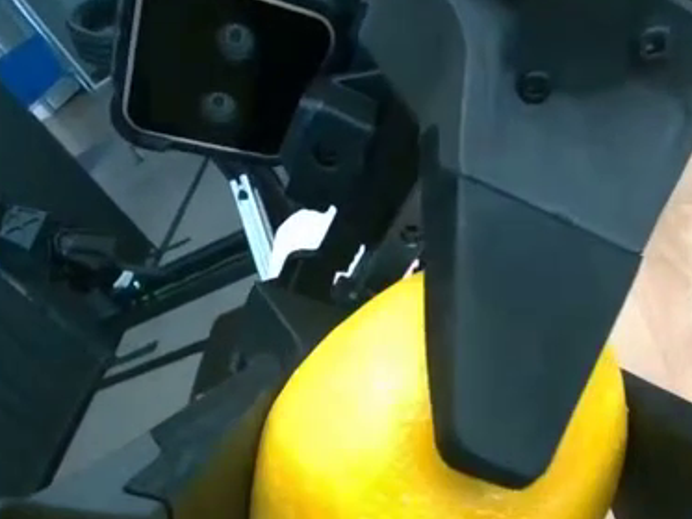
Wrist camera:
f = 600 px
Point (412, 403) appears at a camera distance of 8 cm.
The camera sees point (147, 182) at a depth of 402 cm.
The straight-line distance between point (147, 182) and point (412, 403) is 418 cm.
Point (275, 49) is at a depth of 14 cm.
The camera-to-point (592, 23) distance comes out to 9 cm.
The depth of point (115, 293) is 73 cm.
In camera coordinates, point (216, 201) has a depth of 347 cm.
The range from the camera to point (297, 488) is 8 cm.
